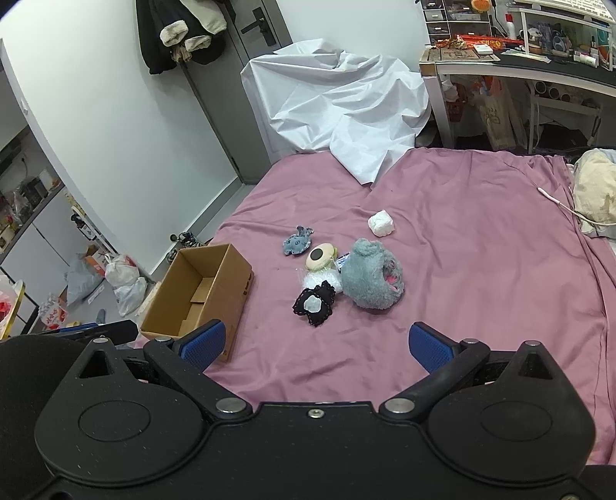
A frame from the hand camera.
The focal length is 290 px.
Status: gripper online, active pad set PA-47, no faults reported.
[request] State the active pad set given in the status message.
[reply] PA-47
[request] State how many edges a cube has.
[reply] A cube has twelve edges.
[request] How far is the white wad at column 380, row 224 from where the picture was taken? Measure in mm.
[reply] 510
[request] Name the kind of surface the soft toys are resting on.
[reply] A mauve-pink cloth
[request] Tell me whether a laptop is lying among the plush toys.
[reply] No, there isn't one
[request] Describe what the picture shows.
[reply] Beyond a dark gripper with blue pads, a few soft items and an open cardboard box sit on a pinkish sheet, with a cluttered desk and a grey door in the background.
